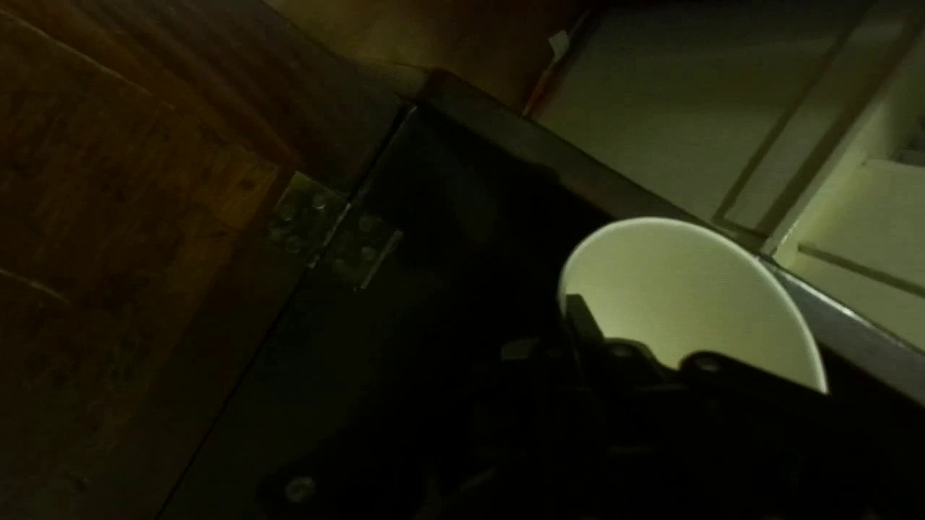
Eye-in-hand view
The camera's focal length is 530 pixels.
Tell me if the metal hinge would slide into a 3 centimetres opening without touching the sides.
No
If you measured the metal hinge with a tape, what would you get along its longest side? Roughly is fine. Spell it out.
Seven centimetres
Work out how far the metal hinge is from the camera's viewpoint. Roughly is fine. Spell it out.
Twenty-nine centimetres
